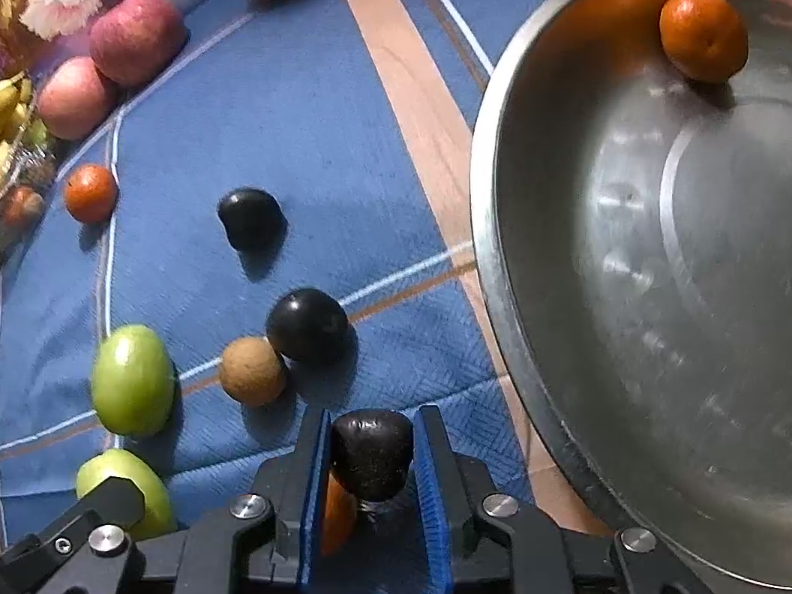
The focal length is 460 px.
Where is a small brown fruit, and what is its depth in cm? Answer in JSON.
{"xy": [249, 370], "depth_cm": 16.0}
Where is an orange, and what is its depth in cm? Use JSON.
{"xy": [91, 193], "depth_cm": 25.1}
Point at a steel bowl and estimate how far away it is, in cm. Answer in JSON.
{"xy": [703, 265], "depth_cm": 11.9}
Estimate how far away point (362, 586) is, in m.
0.139
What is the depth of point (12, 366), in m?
0.291
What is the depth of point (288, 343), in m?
0.158
